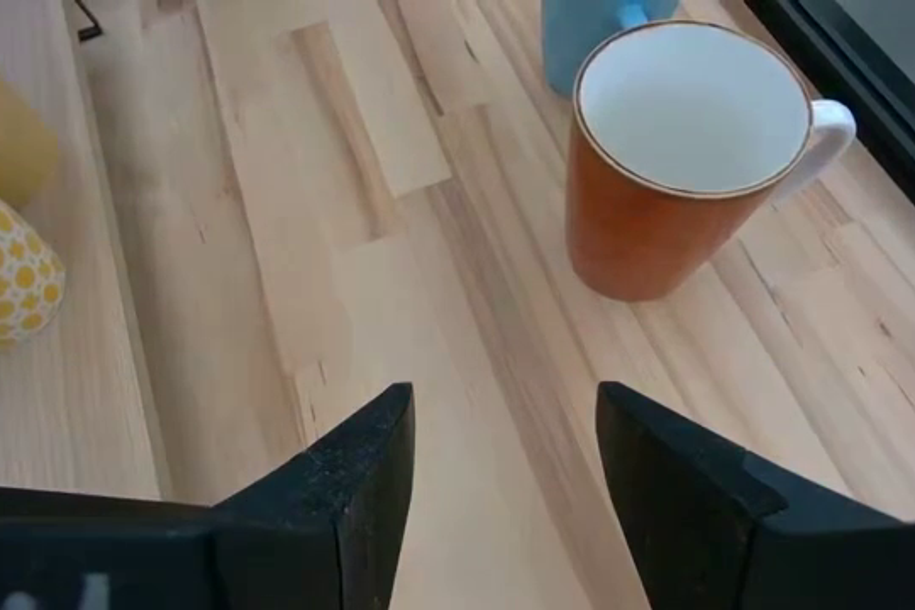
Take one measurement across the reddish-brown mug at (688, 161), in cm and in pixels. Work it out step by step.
Actual size ≈ 9.7 cm
Edge pixels: (599, 48), (739, 225)
Size in pixels = √((739 − 599)² + (225 − 48)²) = 226 px
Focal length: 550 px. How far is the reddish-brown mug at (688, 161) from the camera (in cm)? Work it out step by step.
Depth = focal length × actual size / size in pixels = 550 × 9.7 / 226 = 23.6 cm
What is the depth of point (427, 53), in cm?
40.5
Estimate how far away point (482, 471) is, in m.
0.286
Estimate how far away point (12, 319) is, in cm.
26.4
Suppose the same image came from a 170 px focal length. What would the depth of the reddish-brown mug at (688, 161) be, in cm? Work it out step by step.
Depth = focal length × actual size / size in pixels = 170 × 9.7 / 226 = 7.3 cm
